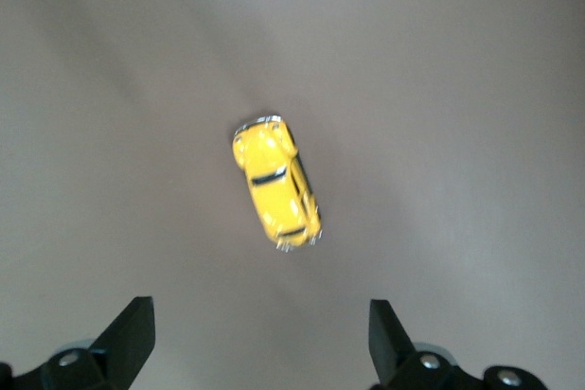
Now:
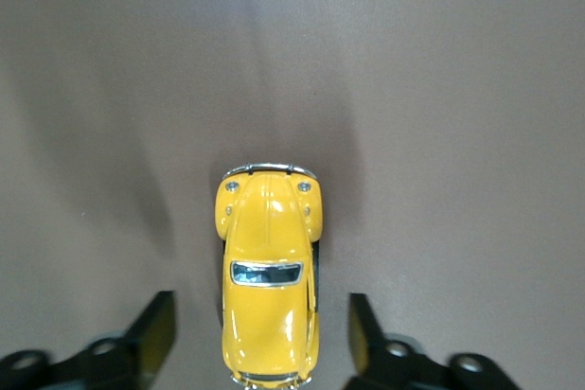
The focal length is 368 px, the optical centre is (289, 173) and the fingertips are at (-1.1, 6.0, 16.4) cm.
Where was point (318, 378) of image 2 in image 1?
[328, 236]
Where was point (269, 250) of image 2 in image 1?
[267, 166]
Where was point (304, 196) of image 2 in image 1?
[277, 131]
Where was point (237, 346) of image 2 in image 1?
[273, 228]
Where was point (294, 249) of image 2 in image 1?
[280, 161]
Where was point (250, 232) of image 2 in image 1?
[255, 160]
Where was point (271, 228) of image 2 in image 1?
[265, 155]
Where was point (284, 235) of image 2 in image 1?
[272, 156]
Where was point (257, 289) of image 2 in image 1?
[267, 188]
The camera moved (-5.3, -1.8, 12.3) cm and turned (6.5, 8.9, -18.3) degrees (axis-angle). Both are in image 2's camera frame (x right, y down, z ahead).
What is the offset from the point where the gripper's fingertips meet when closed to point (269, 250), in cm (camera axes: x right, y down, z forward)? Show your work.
Match in image 1: (267, 166)
Lens distortion: small
With the camera's turn undone = (267, 166) rotated by (-6.5, -8.9, 18.3) degrees = (206, 192)
Shift in x = 206 - 269 = -63 px
Pixels from centre = 206 - 289 = -83 px
Depth = (focal length × move right - pixels from centre × move ahead) / shift = (368 × (-5.3) - (-83) × 12.3) / (-63) = (-1950.4 - (-1020.9)) / (-63) = -929.5 / (-63) = 14.8 cm
Right of the camera = (x - centre x) × depth / focal length = (269 - 289) × 14.8 / 368 = -0.8 cm
Down from the camera = (y - centre y) × depth / focal length = (250 - 173) × 14.8 / 368 = 3.1 cm
Offset = (right, down, depth) - fingertips = (-0.8, 3.1, 14.8) - (-1.1, 6.0, 16.4) = (0.3, -2.9, -1.6) cm
Between the fingers? no
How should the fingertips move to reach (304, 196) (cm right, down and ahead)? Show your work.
Match in image 1: (277, 131)
Lens distortion: small
With the camera's turn undone = (277, 131) rotated by (-6.5, -8.9, 18.3) degrees = (228, 161)
Shift in x = 228 - 304 = -76 px
Pixels from centre = 228 - 289 = -61 px
Depth = (focal length × move right - pixels from centre × move ahead) / shift = (368 × (-5.3) - (-61) × 12.3) / (-76) = (-1950.4 - (-750.3)) / (-76) = -1200.1 / (-76) = 15.8 cm
Right of the camera = (x - centre x) × depth / focal length = (304 - 289) × 15.8 / 368 = 0.6 cm
Down from the camera = (y - centre y) × depth / focal length = (196 - 173) × 15.8 / 368 = 1.0 cm
Offset = (right, down, depth) - fingertips = (0.6, 1.0, 15.8) - (-1.1, 6.0, 16.4) = (1.7, -5.0, -0.6) cm
Between the fingers? no
